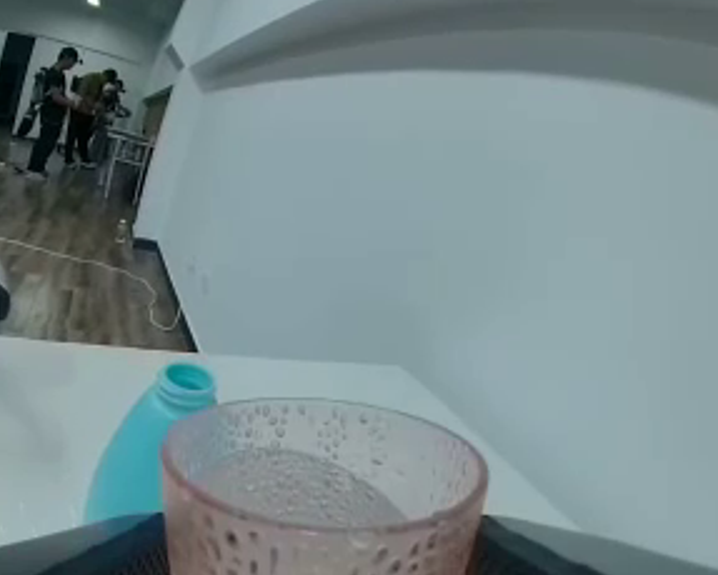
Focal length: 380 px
the spot at pixel x=581, y=421 camera distance (millimetres) = 457
nearest pick (the pink dimpled cup at x=326, y=563, the spot at pixel x=491, y=361) = pink dimpled cup at x=326, y=563
the spot at pixel x=101, y=46 camera depth (millimetres) = 3909
camera-to-spot at pixel x=268, y=413 distance (millimetres) = 100
the spot at pixel x=529, y=446 compared to the spot at pixel x=8, y=298, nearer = spot at pixel x=8, y=298
true distance the spot at pixel x=268, y=413 to the pink dimpled cup at x=326, y=563 (millimetres) = 51
Euclidean distance the spot at pixel x=213, y=351 to the spot at pixel x=101, y=46 (millimetres) = 4983
